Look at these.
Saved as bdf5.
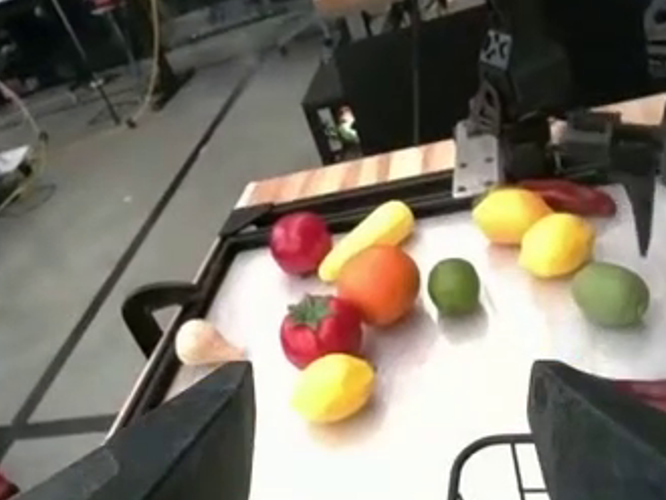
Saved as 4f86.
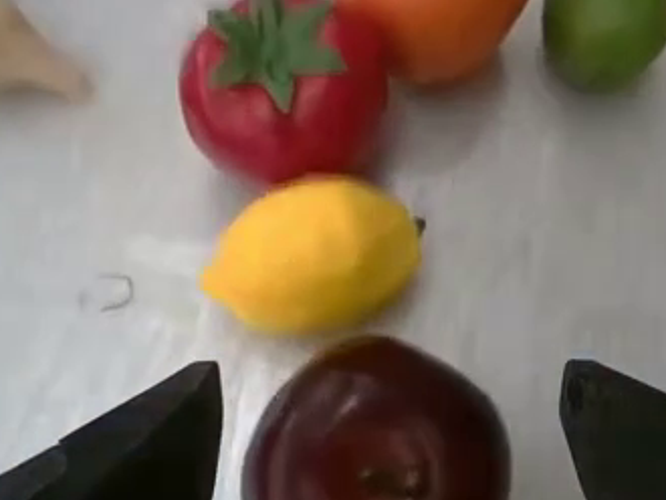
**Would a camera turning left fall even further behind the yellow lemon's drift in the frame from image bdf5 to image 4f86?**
No.

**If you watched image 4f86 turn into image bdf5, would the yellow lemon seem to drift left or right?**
Right.

